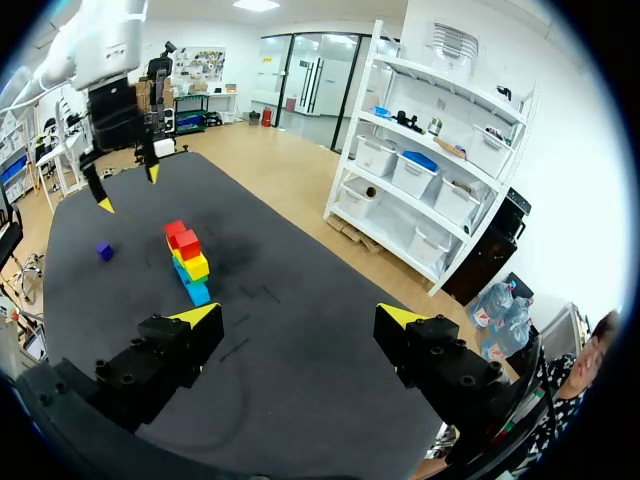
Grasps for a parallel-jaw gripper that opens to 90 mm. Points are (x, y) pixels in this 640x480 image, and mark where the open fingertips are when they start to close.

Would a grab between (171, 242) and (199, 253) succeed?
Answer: No

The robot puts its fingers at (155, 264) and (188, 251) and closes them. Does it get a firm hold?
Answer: No

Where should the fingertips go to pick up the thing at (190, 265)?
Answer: [[170, 255], [201, 242]]

